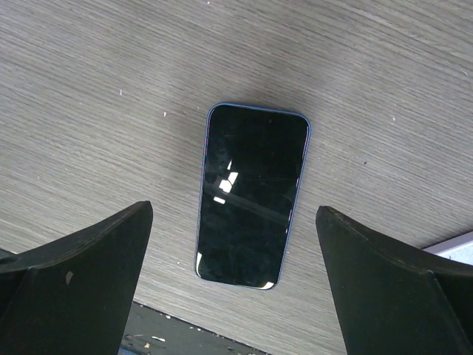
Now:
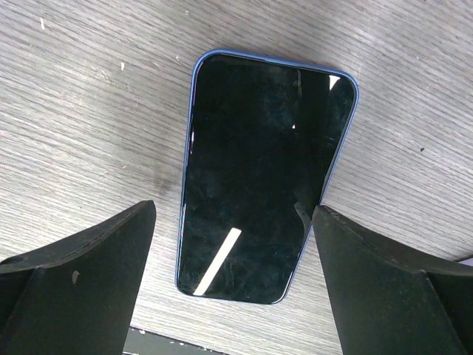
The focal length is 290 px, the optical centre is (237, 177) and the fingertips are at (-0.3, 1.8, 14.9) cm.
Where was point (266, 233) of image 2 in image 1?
[259, 226]
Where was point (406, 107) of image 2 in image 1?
[348, 134]
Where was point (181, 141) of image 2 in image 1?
[200, 160]
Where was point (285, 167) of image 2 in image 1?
[269, 176]
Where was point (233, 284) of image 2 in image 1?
[237, 270]
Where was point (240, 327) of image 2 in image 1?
[246, 313]
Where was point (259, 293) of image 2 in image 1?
[257, 278]
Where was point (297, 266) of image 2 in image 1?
[284, 256]
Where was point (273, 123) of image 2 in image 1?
[259, 147]
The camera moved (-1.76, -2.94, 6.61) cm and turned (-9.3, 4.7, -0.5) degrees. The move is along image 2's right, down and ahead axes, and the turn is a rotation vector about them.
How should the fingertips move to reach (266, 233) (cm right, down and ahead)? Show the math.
Same point in image 1: (259, 226)
Lens distortion: small
Without the rotation = (259, 226) rotated by (9.3, -4.7, 0.5) degrees = (235, 178)
Disparity in y = 178 − 233 = -55 px
Pixels from centre = 178 − 177 = 1 px
Depth = (focal length × move down − pixels from centre × move ahead) ÷ disparity = (290 × (-2.94) − 1 × 6.61) ÷ (-55) = (-852.6 − 6.61) ÷ (-55) = -859.21 ÷ (-55) = 15.6 cm
Right of the camera = (x − centre x) × depth ÷ focal length = (266 − 237) × 15.6 ÷ 290 = 1.6 cm
Down from the camera = (y − centre y) × depth ÷ focal length = (233 − 177) × 15.6 ÷ 290 = 3.0 cm
Offset = (right, down, depth) − fingertips = (1.6, 3.0, 15.6) − (-0.3, 1.8, 14.9) = (1.9, 1.2, 0.7) cm
Is that point where the fingertips would close? maybe
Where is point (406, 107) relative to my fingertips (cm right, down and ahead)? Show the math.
Same point in image 1: (348, 134)
Lens distortion: small
Without the rotation = (348, 134) rotated by (9.3, -4.7, 0.5) degrees = (326, 87)
Disparity in x = 326 − 406 = -80 px
Pixels from centre = 326 − 237 = 89 px
Depth = (focal length × move right − pixels from centre × move ahead) ÷ disparity = (290 × (-1.76) − 89 × 6.61) ÷ (-80) = (-510.4 − 588.29) ÷ (-80) = -1098.69 ÷ (-80) = 13.7 cm
Right of the camera = (x − centre x) × depth ÷ focal length = (406 − 237) × 13.7 ÷ 290 = 8.0 cm
Down from the camera = (y − centre y) × depth ÷ focal length = (107 − 177) × 13.7 ÷ 290 = -3.3 cm
Offset = (right, down, depth) − fingertips = (8.0, -3.3, 13.7) − (-0.3, 1.8, 14.9) = (8.3, -5.1, -1.2) cm
Is that point where the fingertips would close? no
